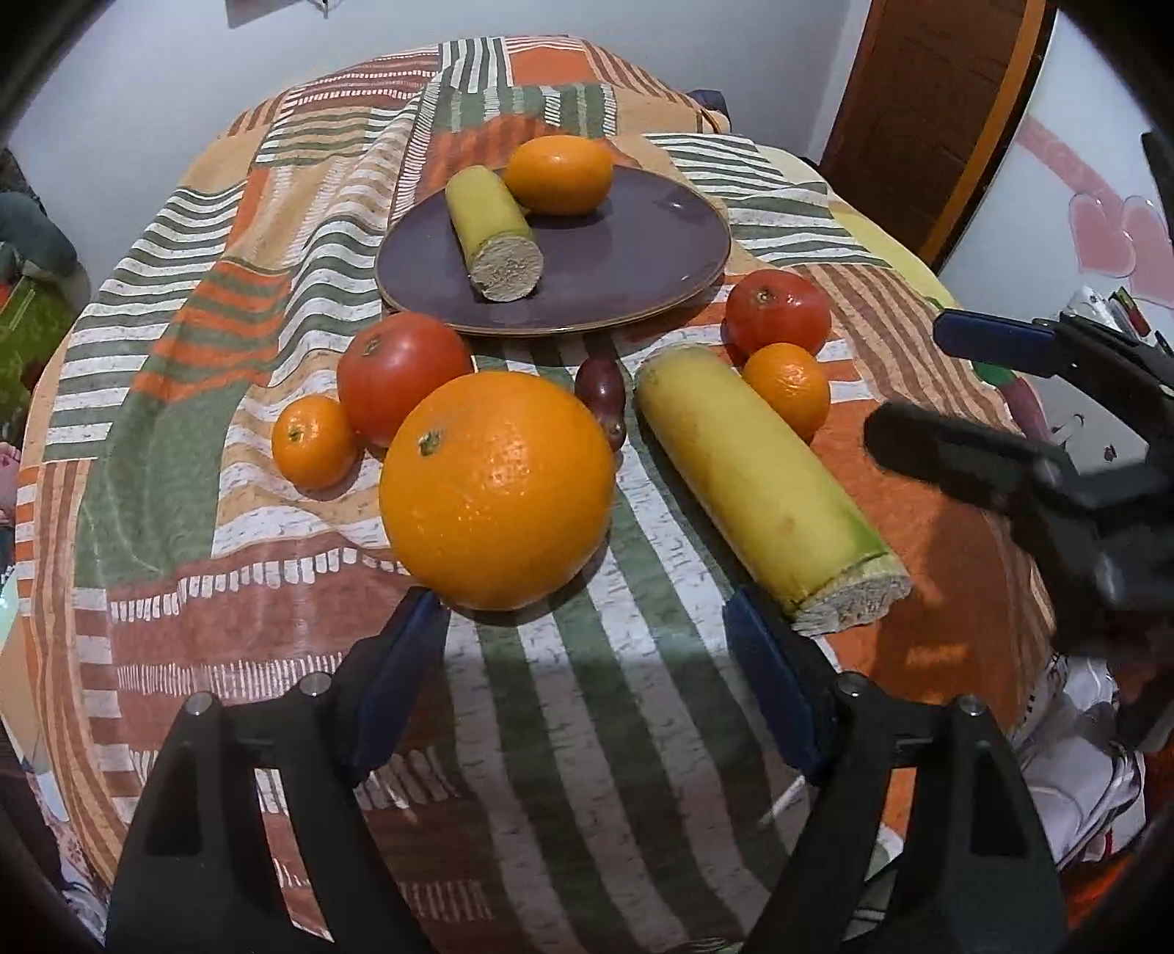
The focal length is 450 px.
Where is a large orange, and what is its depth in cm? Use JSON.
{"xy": [500, 489], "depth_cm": 10.0}
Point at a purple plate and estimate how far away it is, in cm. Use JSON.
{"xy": [632, 257], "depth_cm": 22.1}
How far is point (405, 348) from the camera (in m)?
0.134
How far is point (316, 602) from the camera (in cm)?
11.9
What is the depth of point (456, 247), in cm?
21.9
